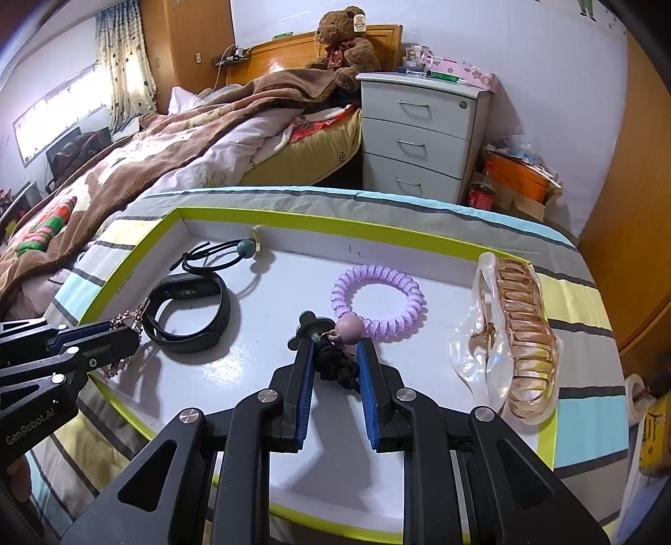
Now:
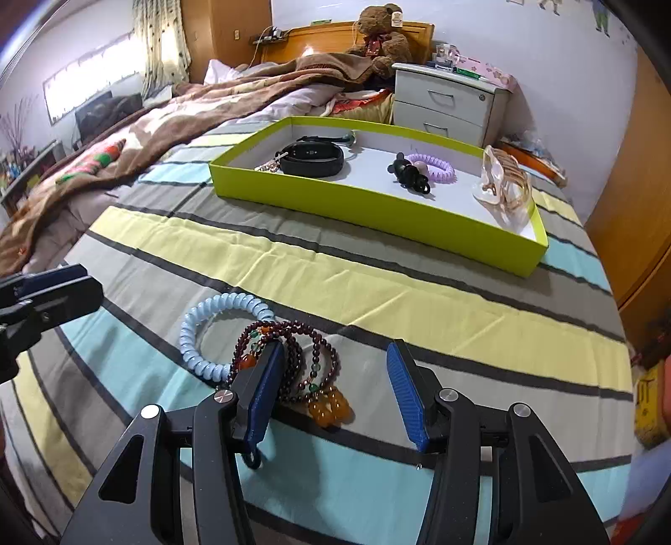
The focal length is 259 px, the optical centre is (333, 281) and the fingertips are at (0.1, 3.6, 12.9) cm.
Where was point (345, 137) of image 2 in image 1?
[240, 249]
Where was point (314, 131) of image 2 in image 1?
[213, 228]
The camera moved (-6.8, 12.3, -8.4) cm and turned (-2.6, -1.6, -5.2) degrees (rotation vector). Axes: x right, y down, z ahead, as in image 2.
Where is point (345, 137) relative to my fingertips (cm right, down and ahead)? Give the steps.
In image 1: (240, 249)
Lens distortion: large, but it has little effect on this depth
With the camera's turn undone = (240, 249) rotated by (2.6, 1.6, 5.2) degrees = (251, 229)
Shift in x = 251 − 345 = -94 px
Pixels from centre = 251 − 333 = -82 px
Depth = (focal length × move right − pixels from centre × move ahead) / shift = (259 × (-6.8) − (-82) × (-8.4)) / (-94) = (-1761.2 − 688.8) / (-94) = -2450 / (-94) = 26.1 cm
Right of the camera ≈ 1.3 cm
Down from the camera ≈ -16.4 cm
From the fingertips = (right, down, depth) − fingertips = (1.3, -16.4, 26.1) − (0.1, 3.6, 12.9) = (1.2, -20.0, 13.2) cm
Would closing now pinch that exact spot? no
